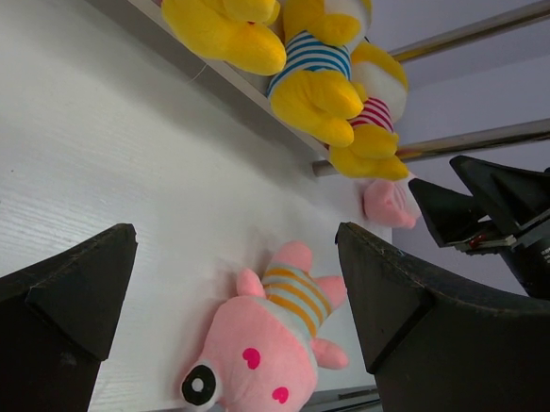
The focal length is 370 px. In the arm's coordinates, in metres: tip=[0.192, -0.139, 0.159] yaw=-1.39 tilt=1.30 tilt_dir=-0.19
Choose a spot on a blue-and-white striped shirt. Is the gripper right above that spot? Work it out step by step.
Blue-and-white striped shirt: pixel (309, 54)
Where the gripper would land: (56, 249)
Offset right in the picture ≈ 0.149 m
Offset up in the picture ≈ 0.173 m
Picture right, in the arm's axes = (cos(yaw), sin(yaw)) = (cos(-1.39), sin(-1.39)) = (0.180, -0.984)
Picture up, in the arm's axes = (-sin(yaw), cos(yaw)) = (0.984, 0.180)
Move = offset right × picture right + offset up × picture up = 0.149 × (0.180, -0.984) + 0.173 × (0.984, 0.180) = (0.197, -0.115) m
New position = tip + move = (0.192, -0.139) + (0.197, -0.115) = (0.389, -0.254) m
Length of the move = √(0.197² + (-0.115)²) = 0.228 m
Lined up (within 0.02 m)? 0.228 ≥ 0.02, so no
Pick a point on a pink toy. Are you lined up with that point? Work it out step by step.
Pink toy: pixel (261, 355)
Where the gripper would land: (56, 249)
Offset right in the picture ≈ 0.142 m
Offset up in the picture ≈ -0.082 m
Picture right, in the arm's axes = (cos(yaw), sin(yaw)) = (cos(-1.39), sin(-1.39)) = (0.180, -0.984)
Picture up, in the arm's axes = (-sin(yaw), cos(yaw)) = (0.984, 0.180)
Move = offset right × picture right + offset up × picture up = 0.142 × (0.180, -0.984) + (-0.082) × (0.984, 0.180) = (-0.055, -0.154) m
New position = tip + move = (0.192, -0.139) + (-0.055, -0.154) = (0.137, -0.293) m
Length of the move = √((-0.055)² + (-0.154)²) = 0.164 m
Lined up (within 0.02 m)? 0.164 ≥ 0.02, so no
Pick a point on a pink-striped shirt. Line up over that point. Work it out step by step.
Pink-striped shirt: pixel (375, 114)
Where the gripper would land: (56, 249)
Offset right in the picture ≈ 0.290 m
Offset up in the picture ≈ 0.163 m
Picture right, in the arm's axes = (cos(yaw), sin(yaw)) = (cos(-1.39), sin(-1.39)) = (0.180, -0.984)
Picture up, in the arm's axes = (-sin(yaw), cos(yaw)) = (0.984, 0.180)
Move = offset right × picture right + offset up × picture up = 0.290 × (0.180, -0.984) + 0.163 × (0.984, 0.180) = (0.213, -0.256) m
New position = tip + move = (0.192, -0.139) + (0.213, -0.256) = (0.405, -0.395) m
Length of the move = √(0.213² + (-0.256)²) = 0.333 m
Lined up already (within 0.02 m)? 0.333 ≥ 0.02, so no
